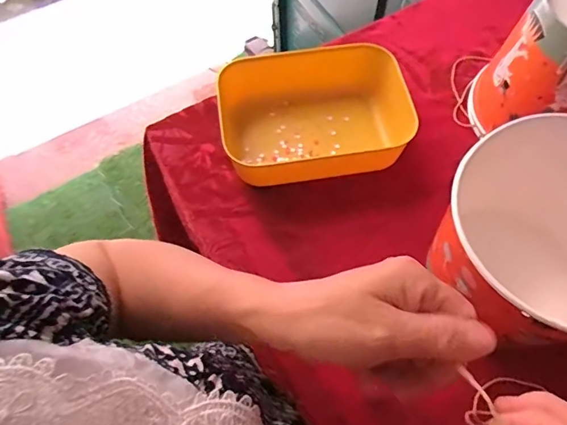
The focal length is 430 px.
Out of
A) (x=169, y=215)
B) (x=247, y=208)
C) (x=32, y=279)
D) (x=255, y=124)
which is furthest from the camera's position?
(x=169, y=215)

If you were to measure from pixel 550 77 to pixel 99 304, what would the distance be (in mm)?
413

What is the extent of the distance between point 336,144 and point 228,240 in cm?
16.2

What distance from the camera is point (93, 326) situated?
278 millimetres

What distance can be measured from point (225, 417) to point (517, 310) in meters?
0.195

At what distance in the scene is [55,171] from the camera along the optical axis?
1.558 m

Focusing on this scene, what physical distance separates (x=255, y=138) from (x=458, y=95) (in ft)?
0.802

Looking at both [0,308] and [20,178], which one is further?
[20,178]

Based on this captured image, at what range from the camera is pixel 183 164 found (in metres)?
0.467

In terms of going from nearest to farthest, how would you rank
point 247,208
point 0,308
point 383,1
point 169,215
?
point 0,308
point 247,208
point 169,215
point 383,1

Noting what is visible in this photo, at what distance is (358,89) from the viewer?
0.489 m

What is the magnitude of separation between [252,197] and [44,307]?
0.233 meters

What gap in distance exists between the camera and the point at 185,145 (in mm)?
477

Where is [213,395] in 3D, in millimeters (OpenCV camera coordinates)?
(-45, 117, 273)

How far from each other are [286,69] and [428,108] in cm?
17.0

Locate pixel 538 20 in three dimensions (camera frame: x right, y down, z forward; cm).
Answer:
(22.6, -17.0, 37.9)

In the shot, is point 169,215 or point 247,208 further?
point 169,215

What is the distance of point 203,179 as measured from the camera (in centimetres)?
45.4

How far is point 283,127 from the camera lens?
48.4 cm

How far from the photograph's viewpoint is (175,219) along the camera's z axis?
1.727 ft

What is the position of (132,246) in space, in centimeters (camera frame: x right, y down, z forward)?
(-13.1, 2.9, 37.0)

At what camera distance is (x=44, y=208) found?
1.434 metres

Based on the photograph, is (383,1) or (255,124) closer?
(255,124)
